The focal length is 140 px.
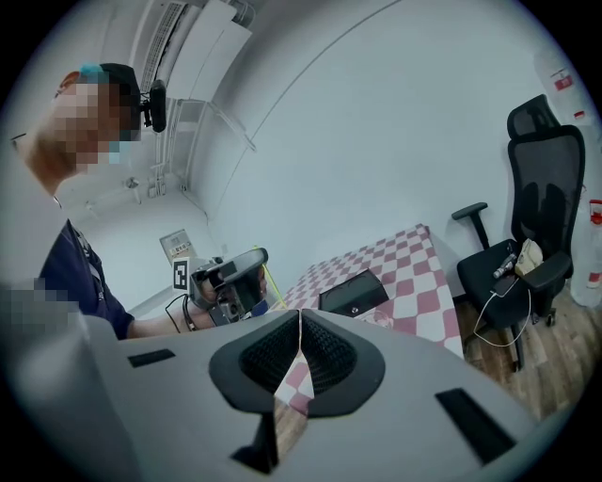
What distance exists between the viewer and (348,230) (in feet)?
3.401

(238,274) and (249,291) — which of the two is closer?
(238,274)

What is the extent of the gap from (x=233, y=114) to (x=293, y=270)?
1886 mm

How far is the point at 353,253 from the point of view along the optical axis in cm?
102.5

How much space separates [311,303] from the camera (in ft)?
2.351

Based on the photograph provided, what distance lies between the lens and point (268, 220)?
4.810ft

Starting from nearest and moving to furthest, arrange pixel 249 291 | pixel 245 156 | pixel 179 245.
pixel 249 291 < pixel 245 156 < pixel 179 245

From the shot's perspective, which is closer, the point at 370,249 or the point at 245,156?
the point at 370,249

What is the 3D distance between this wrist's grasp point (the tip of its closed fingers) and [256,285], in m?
0.165

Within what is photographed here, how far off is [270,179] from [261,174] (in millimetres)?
135

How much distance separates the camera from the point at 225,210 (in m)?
1.880

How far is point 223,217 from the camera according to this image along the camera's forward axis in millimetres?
1976

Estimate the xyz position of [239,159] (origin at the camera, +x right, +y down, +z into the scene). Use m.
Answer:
(-0.675, -0.878, 1.378)

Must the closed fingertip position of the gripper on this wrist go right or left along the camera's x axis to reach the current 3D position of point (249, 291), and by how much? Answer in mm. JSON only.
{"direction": "left", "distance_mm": 89}

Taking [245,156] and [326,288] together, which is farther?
[245,156]

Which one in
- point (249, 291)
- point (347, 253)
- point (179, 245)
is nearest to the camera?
point (249, 291)

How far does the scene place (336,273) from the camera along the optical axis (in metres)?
0.896

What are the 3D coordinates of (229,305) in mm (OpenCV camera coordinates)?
(-121, 114, 216)

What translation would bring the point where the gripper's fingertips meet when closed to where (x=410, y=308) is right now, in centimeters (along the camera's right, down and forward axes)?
(32.8, 14.9, 22.4)

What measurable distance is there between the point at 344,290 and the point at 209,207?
8.113ft

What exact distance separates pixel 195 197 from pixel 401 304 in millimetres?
3207

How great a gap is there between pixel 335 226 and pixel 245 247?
4.350 feet

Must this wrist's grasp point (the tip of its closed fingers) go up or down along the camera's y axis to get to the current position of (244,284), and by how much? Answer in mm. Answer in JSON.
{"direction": "down", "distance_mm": 31}

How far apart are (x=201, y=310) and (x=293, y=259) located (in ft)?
4.187

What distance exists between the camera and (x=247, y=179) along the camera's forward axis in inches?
55.65

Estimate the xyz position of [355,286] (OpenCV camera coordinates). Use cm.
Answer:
(20.8, 18.2, 51.0)

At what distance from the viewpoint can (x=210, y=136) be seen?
1473 millimetres
